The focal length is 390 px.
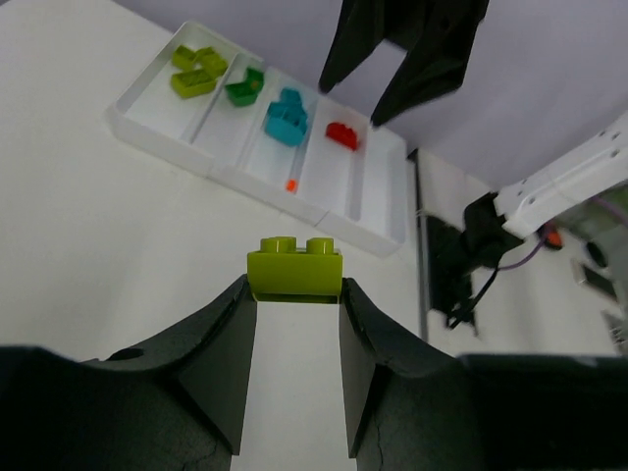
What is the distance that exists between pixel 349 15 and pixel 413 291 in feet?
1.394

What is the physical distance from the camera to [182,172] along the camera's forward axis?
1.666 ft

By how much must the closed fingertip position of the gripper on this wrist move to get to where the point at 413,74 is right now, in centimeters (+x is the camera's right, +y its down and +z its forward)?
(7.4, -12.8, 10.9)

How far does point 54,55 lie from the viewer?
511mm

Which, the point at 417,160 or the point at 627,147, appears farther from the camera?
the point at 417,160

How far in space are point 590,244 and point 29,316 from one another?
1.149 m

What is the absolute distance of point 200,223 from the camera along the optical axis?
18.92 inches

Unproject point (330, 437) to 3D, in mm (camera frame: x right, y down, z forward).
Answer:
(19, 217, 416)

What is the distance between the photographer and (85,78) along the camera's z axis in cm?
51.5

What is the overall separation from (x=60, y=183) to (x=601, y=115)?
0.893m

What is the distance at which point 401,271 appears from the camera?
60.9 centimetres

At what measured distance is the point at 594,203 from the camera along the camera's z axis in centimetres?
94.3

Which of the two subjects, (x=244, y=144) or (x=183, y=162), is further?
(x=244, y=144)

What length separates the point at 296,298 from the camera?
131 millimetres

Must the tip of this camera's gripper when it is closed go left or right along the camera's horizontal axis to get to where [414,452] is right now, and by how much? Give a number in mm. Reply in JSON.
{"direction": "right", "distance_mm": 21}

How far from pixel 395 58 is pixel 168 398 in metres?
0.728

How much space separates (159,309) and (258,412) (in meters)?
0.149

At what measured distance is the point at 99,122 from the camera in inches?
19.23

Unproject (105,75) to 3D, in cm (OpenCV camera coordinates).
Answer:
(-29.1, -22.9, 53.4)

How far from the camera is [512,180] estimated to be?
2.823 ft

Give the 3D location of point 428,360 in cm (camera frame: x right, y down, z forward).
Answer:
(2.2, 2.3, 7.2)

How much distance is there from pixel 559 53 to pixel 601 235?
58.7 cm

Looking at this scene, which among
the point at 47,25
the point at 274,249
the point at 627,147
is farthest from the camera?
the point at 47,25

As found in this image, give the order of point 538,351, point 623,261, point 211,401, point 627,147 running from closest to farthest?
point 211,401 → point 627,147 → point 538,351 → point 623,261

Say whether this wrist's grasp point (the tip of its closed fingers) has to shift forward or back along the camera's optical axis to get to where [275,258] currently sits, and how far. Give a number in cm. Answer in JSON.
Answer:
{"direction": "back", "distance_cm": 2.3}

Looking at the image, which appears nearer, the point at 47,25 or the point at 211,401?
the point at 211,401

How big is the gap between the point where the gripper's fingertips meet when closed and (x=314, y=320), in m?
0.346
